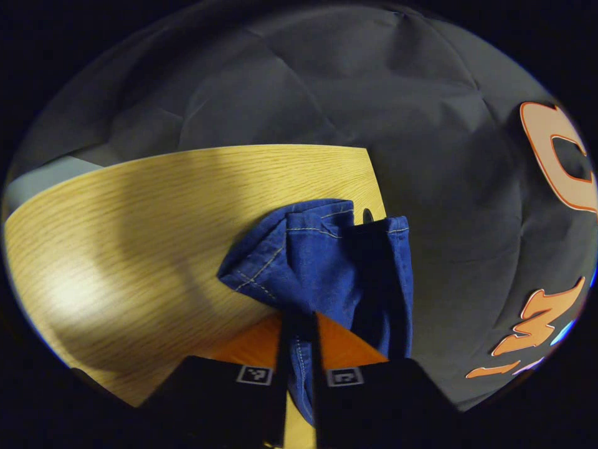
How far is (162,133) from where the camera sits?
487 mm

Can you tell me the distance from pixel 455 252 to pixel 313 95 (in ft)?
1.73

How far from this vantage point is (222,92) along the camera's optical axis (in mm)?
386

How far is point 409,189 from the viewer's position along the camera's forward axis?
38.8 cm

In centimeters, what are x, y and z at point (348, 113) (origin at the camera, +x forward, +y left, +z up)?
(38.9, -11.3, 29.6)

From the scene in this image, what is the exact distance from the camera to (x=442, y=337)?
39.3 centimetres

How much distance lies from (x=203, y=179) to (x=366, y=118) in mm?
420

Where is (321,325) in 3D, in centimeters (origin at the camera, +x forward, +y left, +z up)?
(10.9, -1.4, -7.1)

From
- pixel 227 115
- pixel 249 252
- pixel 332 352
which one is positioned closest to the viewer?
pixel 332 352

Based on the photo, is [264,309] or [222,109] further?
[222,109]

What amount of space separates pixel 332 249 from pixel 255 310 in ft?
0.31

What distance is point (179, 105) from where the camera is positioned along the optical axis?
400 mm

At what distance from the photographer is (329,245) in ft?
0.58

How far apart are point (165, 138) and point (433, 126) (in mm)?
772

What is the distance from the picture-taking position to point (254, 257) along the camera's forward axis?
11.6 cm

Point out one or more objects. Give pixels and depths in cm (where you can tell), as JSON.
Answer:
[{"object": "dark booth wall", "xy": [277, 80], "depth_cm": 36.6}, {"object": "light wooden table", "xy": [121, 224]}]

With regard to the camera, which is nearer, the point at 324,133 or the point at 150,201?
the point at 150,201

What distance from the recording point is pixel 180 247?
89 millimetres
